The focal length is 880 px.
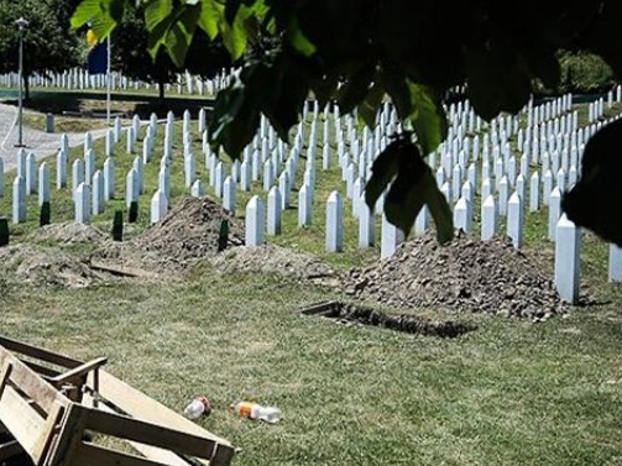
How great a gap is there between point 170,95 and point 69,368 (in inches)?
2032

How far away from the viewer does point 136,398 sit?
6.47m

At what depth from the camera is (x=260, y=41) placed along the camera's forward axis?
3.42m

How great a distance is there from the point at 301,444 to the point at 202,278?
6.47 metres

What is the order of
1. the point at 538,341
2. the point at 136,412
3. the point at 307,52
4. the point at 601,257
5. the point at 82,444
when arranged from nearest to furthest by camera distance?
the point at 307,52 < the point at 82,444 < the point at 136,412 < the point at 538,341 < the point at 601,257

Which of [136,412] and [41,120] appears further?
[41,120]

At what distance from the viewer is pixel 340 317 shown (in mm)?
10668

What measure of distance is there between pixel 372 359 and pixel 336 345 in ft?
1.96

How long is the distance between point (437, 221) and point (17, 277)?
1069 cm

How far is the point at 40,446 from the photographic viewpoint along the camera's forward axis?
16.6 ft

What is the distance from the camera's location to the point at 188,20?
2.56m

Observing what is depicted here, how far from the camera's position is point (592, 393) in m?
7.98

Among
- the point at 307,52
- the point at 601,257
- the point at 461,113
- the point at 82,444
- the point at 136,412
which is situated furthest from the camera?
the point at 461,113

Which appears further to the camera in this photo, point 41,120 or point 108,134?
point 41,120

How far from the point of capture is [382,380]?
8.21 m

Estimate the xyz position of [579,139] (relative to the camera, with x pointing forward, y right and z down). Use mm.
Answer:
(29100, 8551, -3013)

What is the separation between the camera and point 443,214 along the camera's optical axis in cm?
219

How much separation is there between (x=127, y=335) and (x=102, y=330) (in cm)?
39

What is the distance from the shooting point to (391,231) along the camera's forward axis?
13126 mm

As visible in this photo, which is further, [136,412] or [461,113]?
[461,113]

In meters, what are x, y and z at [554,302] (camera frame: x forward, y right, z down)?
(10.97, 2.94, 0.84)

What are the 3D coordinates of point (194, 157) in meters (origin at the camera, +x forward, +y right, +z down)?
(25.60, -3.43, -2.21)

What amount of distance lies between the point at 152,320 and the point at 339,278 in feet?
10.6
